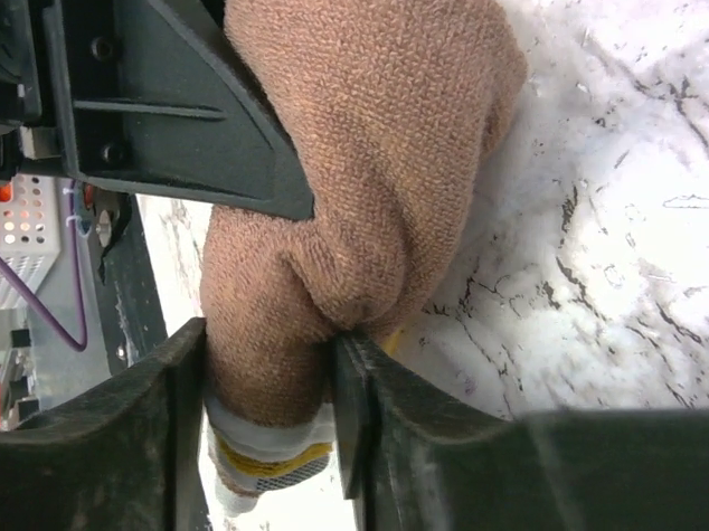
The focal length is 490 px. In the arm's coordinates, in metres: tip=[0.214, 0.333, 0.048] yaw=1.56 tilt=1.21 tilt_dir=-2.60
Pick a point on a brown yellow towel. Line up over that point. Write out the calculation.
Brown yellow towel: at (389, 72)
Spot straight below the gripper: (358, 320)
Gap right in the picture ≈ 0.062 m
Gap up in the picture ≈ 0.054 m
Picture right, in the arm's axes = (cos(yaw), sin(yaw)) = (cos(1.56), sin(1.56)) = (0.011, 1.000)
Picture up, in the arm's axes = (-sin(yaw), cos(yaw)) = (-1.000, 0.011)
Move = gap right · picture right + gap up · picture up = 0.062 · (0.011, 1.000) + 0.054 · (-1.000, 0.011) = (-0.053, 0.063) m
Target = tip + move = (0.214, 0.333) + (-0.053, 0.063) = (0.161, 0.396) m
Length of the move = √((-0.053)² + 0.063²) = 0.082 m
Already lined up (within 0.02 m)? 0.082 ≥ 0.02, so no
